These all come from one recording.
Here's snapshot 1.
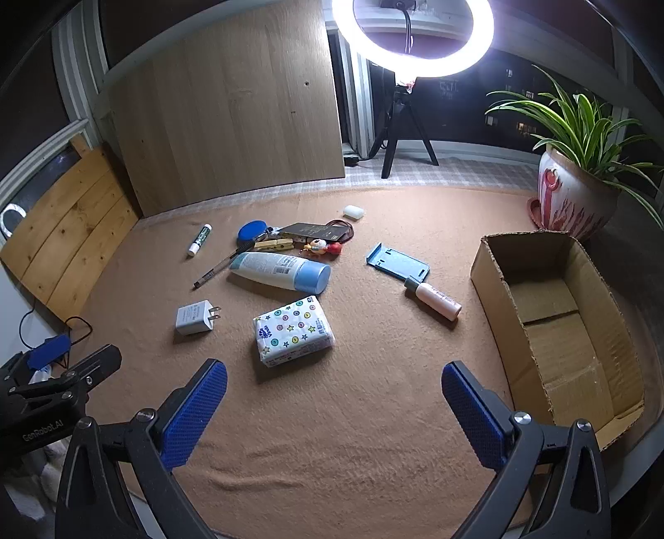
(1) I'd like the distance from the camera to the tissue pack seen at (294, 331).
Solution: 24.9 cm
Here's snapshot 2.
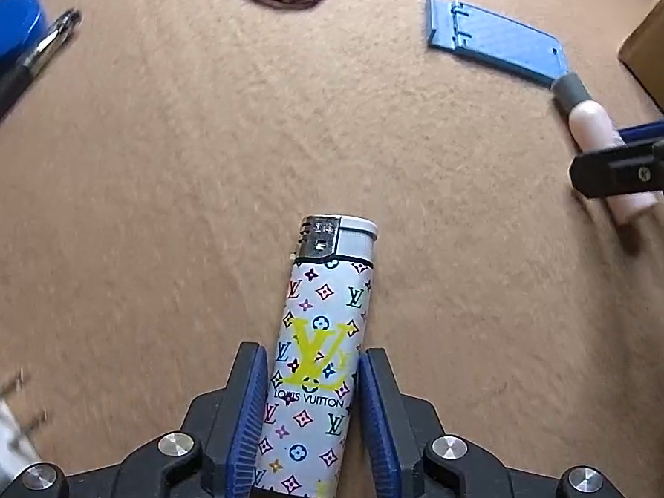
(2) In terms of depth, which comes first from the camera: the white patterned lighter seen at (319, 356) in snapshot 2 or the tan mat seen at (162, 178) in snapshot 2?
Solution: the white patterned lighter
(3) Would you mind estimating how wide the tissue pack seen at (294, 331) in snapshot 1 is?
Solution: 7.7 cm
